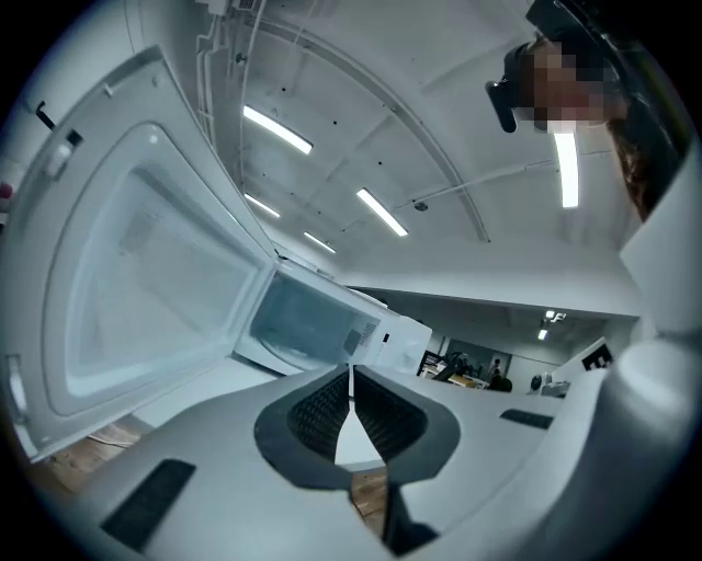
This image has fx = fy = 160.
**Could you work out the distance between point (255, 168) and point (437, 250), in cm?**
537.6

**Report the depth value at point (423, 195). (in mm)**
2888

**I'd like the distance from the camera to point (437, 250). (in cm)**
349.3

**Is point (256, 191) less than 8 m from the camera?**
Yep

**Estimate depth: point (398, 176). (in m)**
2.809

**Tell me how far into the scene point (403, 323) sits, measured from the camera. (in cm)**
38.8

